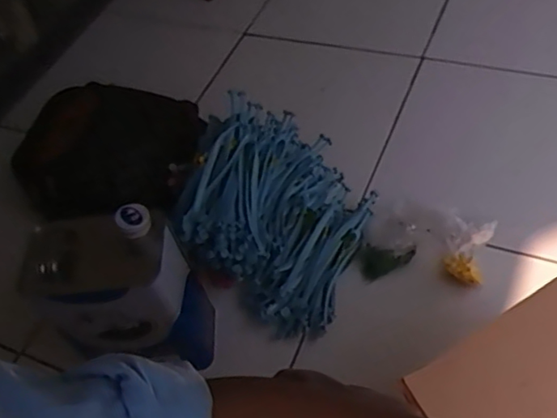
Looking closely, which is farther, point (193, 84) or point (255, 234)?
point (193, 84)

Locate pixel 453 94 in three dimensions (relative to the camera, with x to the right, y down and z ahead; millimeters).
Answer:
(308, -201, 1017)

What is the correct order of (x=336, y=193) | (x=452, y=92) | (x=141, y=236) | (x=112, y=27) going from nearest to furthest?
(x=141, y=236), (x=336, y=193), (x=452, y=92), (x=112, y=27)

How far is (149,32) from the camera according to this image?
1133mm

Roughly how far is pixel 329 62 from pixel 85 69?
479mm

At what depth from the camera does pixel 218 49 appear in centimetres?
115.5

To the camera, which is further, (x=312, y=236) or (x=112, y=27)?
(x=112, y=27)

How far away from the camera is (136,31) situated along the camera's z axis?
1.133m

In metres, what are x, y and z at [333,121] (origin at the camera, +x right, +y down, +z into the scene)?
(0.098, -0.157, 1.036)

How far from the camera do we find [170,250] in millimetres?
650

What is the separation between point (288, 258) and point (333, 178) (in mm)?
154

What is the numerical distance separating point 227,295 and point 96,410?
1.909 feet

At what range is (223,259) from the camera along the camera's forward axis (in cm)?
77.8

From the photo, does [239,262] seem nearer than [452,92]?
Yes

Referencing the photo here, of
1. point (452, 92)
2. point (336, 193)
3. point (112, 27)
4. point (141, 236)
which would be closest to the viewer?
point (141, 236)

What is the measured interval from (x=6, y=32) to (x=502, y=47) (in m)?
0.998

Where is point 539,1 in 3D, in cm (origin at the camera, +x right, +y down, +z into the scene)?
(54.8, -43.6, 121.4)

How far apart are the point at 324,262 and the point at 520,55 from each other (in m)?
0.757

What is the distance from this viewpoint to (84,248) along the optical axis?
25.58 inches

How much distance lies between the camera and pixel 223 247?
0.771 metres

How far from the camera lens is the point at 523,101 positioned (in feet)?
3.238

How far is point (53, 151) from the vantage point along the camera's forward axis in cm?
83.9

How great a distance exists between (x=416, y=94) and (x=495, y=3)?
0.357 meters
